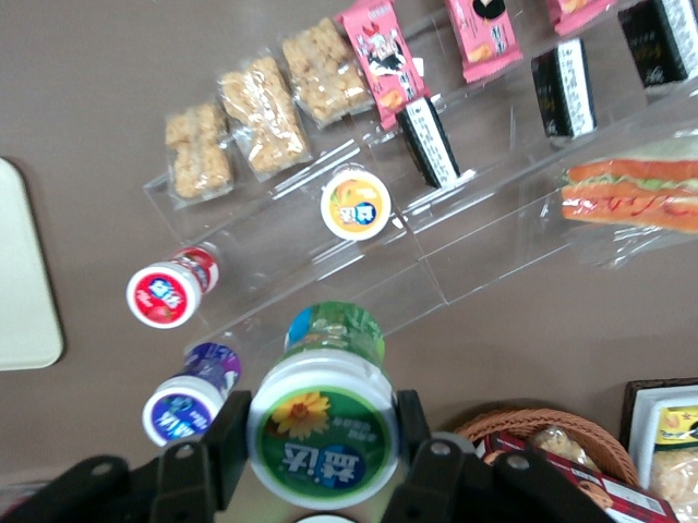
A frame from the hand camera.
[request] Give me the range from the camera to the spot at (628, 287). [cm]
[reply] I'd say 52.7 cm.
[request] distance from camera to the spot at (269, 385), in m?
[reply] Its depth is about 0.141 m.
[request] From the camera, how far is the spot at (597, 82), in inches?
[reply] It's roughly 18.2 in from the lens.
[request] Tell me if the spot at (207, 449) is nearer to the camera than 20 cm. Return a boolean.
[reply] true
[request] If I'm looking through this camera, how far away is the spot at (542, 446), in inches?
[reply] It's about 20.9 in away.
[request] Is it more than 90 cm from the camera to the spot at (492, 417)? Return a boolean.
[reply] false
